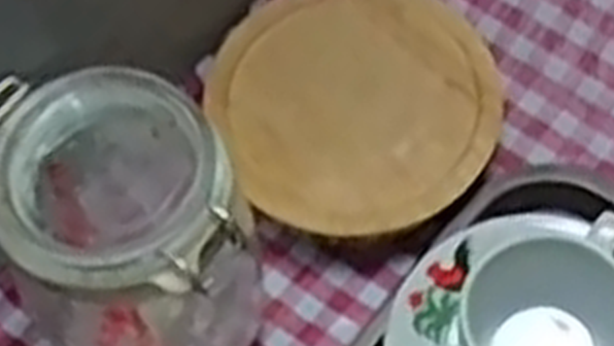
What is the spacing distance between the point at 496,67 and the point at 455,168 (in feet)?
0.28

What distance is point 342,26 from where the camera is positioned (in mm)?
716

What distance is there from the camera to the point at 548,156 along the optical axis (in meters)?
0.71

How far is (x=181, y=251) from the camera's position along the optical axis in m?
0.53

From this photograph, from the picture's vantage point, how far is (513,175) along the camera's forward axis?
0.69 metres

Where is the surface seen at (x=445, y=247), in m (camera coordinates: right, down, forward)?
(0.070, 0.038, 0.667)

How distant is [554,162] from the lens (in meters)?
0.71

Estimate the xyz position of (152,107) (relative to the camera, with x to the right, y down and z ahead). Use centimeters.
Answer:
(-6.4, -2.7, 56.2)

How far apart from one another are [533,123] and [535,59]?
0.04m

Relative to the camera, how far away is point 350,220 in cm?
66.0

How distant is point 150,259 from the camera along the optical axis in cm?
53.1

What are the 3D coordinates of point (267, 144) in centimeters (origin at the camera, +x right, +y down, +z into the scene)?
(-2.0, -1.4, 68.4)

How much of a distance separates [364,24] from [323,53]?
0.092 feet

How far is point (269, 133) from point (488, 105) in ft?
0.38

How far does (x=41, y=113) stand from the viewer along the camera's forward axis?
55.6cm

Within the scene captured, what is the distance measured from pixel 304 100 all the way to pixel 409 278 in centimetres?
11.0

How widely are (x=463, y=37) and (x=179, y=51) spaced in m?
0.15

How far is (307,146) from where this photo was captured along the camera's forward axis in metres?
0.68
